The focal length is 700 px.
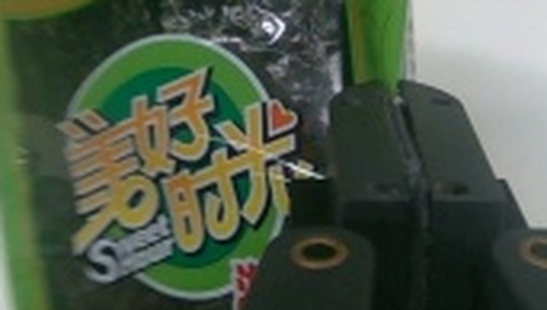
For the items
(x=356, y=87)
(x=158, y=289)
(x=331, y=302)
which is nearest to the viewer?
(x=331, y=302)

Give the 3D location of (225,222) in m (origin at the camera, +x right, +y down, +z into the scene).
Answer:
(-0.008, 0.011, 0.121)

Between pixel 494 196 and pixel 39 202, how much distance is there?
9.9cm

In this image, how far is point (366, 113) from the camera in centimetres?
9.6

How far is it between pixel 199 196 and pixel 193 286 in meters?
0.016

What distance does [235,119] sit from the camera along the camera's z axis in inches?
4.65

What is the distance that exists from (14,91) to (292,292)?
0.324 ft

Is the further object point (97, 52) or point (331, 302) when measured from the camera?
point (97, 52)

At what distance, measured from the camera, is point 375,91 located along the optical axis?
105mm

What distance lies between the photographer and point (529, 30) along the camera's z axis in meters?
0.171

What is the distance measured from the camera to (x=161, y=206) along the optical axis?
0.128 m

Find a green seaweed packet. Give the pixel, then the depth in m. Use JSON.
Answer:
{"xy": [199, 151], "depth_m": 0.122}

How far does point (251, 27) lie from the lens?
11.5 centimetres

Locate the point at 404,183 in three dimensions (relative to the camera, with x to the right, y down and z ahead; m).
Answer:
(0.015, 0.003, 0.081)

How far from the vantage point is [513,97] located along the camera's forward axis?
0.166 meters

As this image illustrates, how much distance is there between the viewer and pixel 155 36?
12.4 centimetres

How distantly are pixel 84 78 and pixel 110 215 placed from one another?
26mm

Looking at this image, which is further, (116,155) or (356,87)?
(116,155)
